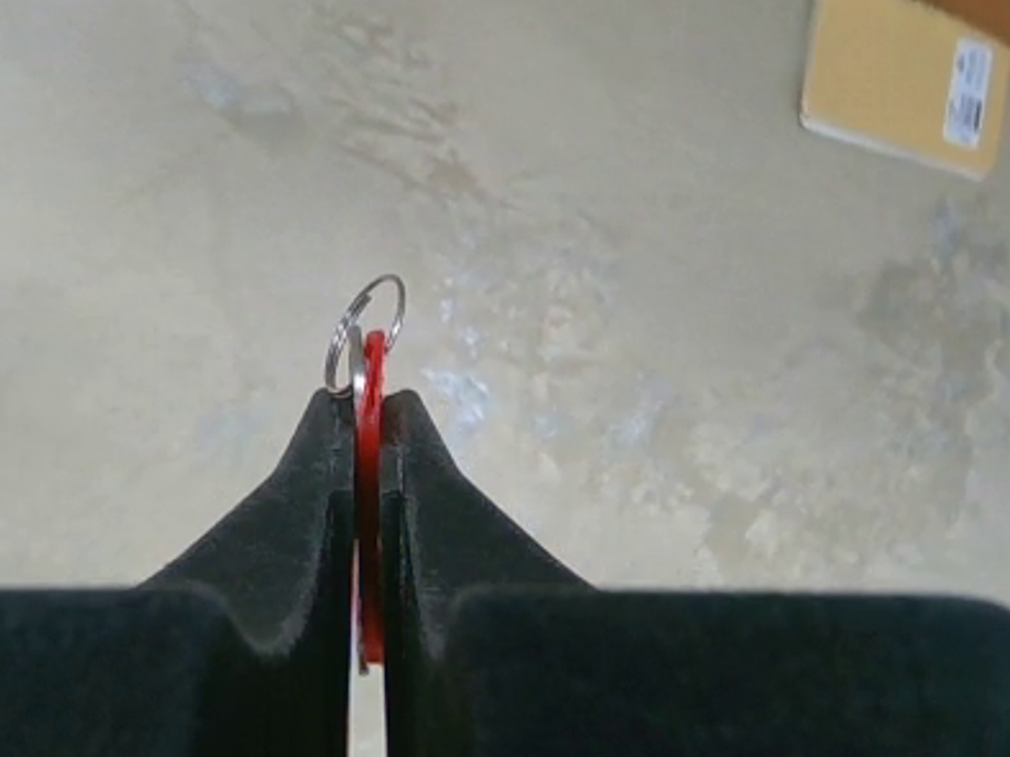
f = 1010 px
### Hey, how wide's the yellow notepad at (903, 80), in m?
The yellow notepad at (903, 80): about 0.074 meters.

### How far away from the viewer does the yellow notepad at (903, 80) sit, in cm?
About 46.6 centimeters.

